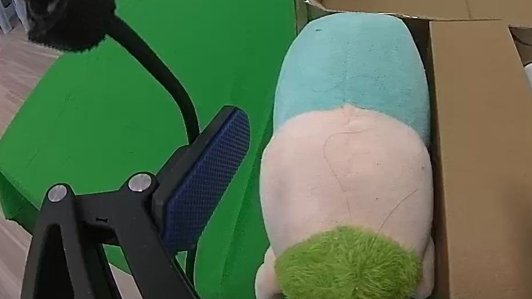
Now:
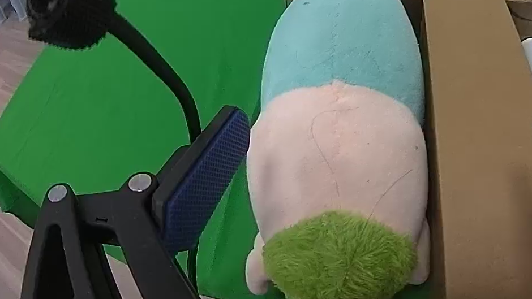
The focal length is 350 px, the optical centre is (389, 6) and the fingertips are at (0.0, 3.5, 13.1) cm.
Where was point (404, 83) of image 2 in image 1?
[412, 107]
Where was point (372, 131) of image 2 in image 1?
[381, 152]
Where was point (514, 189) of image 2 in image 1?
[517, 206]
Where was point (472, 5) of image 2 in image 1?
[477, 32]
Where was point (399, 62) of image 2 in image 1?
[407, 87]
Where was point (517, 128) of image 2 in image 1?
[521, 150]
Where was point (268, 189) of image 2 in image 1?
[281, 205]
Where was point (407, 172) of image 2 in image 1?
[414, 190]
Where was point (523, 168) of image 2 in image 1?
[526, 187]
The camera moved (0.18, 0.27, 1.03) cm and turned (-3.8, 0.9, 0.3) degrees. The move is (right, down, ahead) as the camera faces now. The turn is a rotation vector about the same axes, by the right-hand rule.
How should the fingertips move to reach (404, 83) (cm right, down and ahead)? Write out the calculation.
Same point in image 1: (412, 107)
Lens distortion: small
Corrected for the turn = (412, 107) rotated by (3.8, -0.9, -0.3) degrees = (407, 82)
Disparity in x = 407 - 404 = 3 px, too small to triangulate
Estimated depth ~ 18.5 cm
Right of the camera = (x - centre x) * depth / focal length = (404 - 389) * 18.5 / 350 = 0.8 cm
Down from the camera = (y - centre y) * depth / focal length = (83 - 6) * 18.5 / 350 = 4.1 cm
From the fingertips = (right, down, depth) - fingertips = (0.8, 4.1, 18.5) - (0.0, 3.5, 13.1) = (0.8, 0.6, 5.4) cm
Is that point where the fingertips would close? no
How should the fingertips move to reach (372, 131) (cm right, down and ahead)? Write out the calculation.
Same point in image 1: (381, 152)
Lens distortion: small
Corrected for the turn = (381, 152) rotated by (3.8, -0.9, -0.3) degrees = (376, 126)
Disparity in y = 126 - 131 = -5 px, too small to triangulate
Estimated depth ~ 15.1 cm
Right of the camera ~ -0.8 cm
Down from the camera ~ 5.7 cm
From the fingertips = (right, down, depth) - fingertips = (-0.8, 5.7, 15.1) - (0.0, 3.5, 13.1) = (-0.8, 2.2, 2.0) cm
Is that point where the fingertips would close? no
